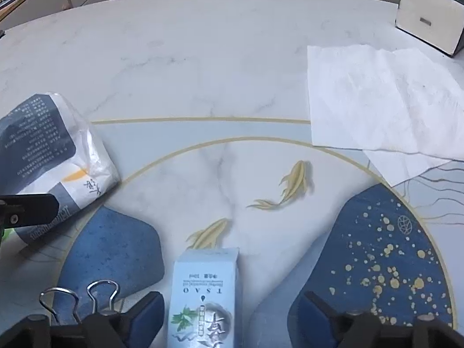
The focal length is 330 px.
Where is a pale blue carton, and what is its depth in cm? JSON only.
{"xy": [202, 321], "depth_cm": 14.0}
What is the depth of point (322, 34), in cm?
30.8
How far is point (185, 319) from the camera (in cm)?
14.1
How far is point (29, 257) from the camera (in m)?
0.199
